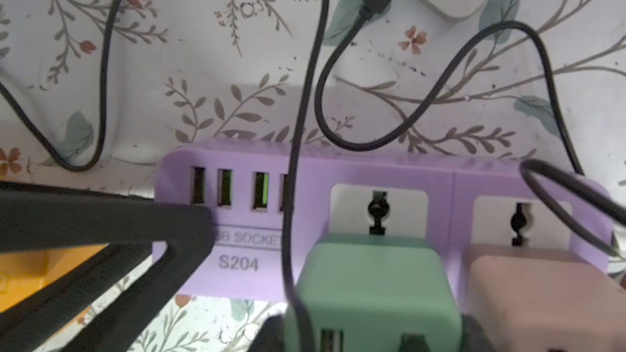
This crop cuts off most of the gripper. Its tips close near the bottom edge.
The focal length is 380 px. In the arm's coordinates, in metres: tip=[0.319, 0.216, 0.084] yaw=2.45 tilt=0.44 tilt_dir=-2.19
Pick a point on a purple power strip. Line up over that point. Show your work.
Purple power strip: pixel (242, 267)
Going straight down, the gripper lands at: (373, 342)
Error right in the picture ≈ -0.047 m
Error up in the picture ≈ 0.003 m
Picture right, in the arm's axes = (cos(yaw), sin(yaw)) = (cos(2.45), sin(2.45)) = (-0.770, 0.638)
Picture up, in the arm's axes = (-sin(yaw), cos(yaw)) = (-0.638, -0.770)
Move = error right · picture right + error up · picture up = -0.047 · (-0.770, 0.638) + 0.003 · (-0.638, -0.770) = (0.034, -0.032) m
New position = tip + move = (0.319, 0.216) + (0.034, -0.032) = (0.353, 0.184) m
Distance to move = √(0.034² + (-0.032)²) = 0.047 m
Already lined up (within 0.02 m)? 0.047 ≥ 0.02, so no
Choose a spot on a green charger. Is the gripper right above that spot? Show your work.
Green charger: pixel (373, 289)
Going straight down, the gripper lands at: (373, 342)
Error right in the picture ≈ 0.000 m
Error up in the picture ≈ 0.014 m
Picture right, in the arm's axes = (cos(yaw), sin(yaw)) = (cos(2.45), sin(2.45)) = (-0.770, 0.638)
Picture up, in the arm's axes = (-sin(yaw), cos(yaw)) = (-0.638, -0.770)
Move = error right · picture right + error up · picture up = 0.000 · (-0.770, 0.638) + 0.014 · (-0.638, -0.770) = (-0.009, -0.011) m
New position = tip + move = (0.319, 0.216) + (-0.009, -0.011) = (0.310, 0.205) m
Distance to move = √((-0.009)² + (-0.011)²) = 0.014 m
Lined up (within 0.02 m)? 0.014 < 0.02, so yes
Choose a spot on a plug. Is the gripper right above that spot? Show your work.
Plug: pixel (565, 326)
Going straight down, the gripper lands at: (373, 342)
Error right in the picture ≈ 0.047 m
Error up in the picture ≈ 0.006 m
Picture right, in the arm's axes = (cos(yaw), sin(yaw)) = (cos(2.45), sin(2.45)) = (-0.770, 0.638)
Picture up, in the arm's axes = (-sin(yaw), cos(yaw)) = (-0.638, -0.770)
Move = error right · picture right + error up · picture up = 0.047 · (-0.770, 0.638) + 0.006 · (-0.638, -0.770) = (-0.040, 0.025) m
New position = tip + move = (0.319, 0.216) + (-0.040, 0.025) = (0.279, 0.241) m
Distance to move = √((-0.040)² + 0.025²) = 0.047 m
Lined up (within 0.02 m)? 0.047 ≥ 0.02, so no
